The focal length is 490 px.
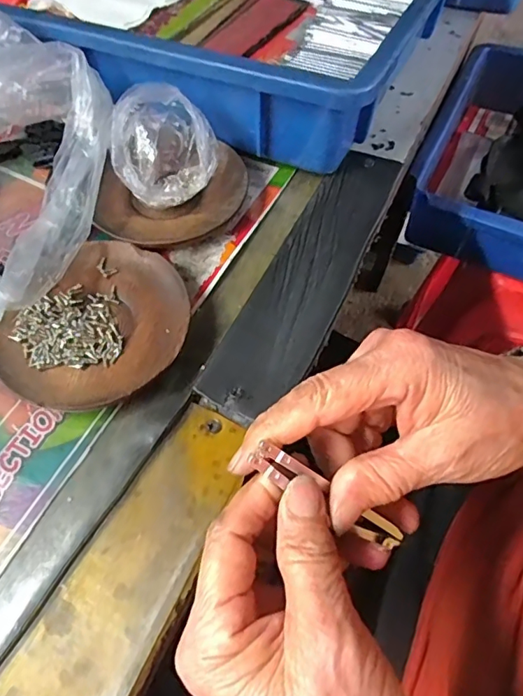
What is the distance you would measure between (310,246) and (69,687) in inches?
10.25

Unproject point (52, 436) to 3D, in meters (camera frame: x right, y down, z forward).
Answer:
(-0.113, 0.047, 0.259)

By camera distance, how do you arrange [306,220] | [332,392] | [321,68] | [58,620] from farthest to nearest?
1. [321,68]
2. [306,220]
3. [58,620]
4. [332,392]

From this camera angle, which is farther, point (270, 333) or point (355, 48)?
point (355, 48)

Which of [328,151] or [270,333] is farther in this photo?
[328,151]

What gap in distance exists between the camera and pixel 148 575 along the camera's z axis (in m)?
0.23

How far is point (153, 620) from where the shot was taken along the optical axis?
0.22 meters

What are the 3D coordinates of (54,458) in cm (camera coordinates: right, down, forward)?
(-10.8, 5.7, 25.2)

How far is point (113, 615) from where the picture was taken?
8.70 inches

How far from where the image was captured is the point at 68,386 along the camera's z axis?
26.0 centimetres

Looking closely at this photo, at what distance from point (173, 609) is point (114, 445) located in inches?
3.17

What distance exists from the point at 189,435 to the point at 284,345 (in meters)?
0.07

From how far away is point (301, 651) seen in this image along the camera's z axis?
0.17 metres

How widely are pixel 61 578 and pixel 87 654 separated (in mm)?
33

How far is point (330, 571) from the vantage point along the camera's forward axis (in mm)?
183

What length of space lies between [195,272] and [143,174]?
0.284 ft

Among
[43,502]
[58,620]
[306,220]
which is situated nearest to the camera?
[58,620]

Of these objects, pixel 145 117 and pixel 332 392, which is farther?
pixel 145 117

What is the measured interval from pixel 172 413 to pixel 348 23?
41.1 cm

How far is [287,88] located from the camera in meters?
0.29

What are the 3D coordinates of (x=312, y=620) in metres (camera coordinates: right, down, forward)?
(0.016, 0.090, 0.172)

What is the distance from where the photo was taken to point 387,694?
6.47 inches

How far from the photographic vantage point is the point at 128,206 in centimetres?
33.5
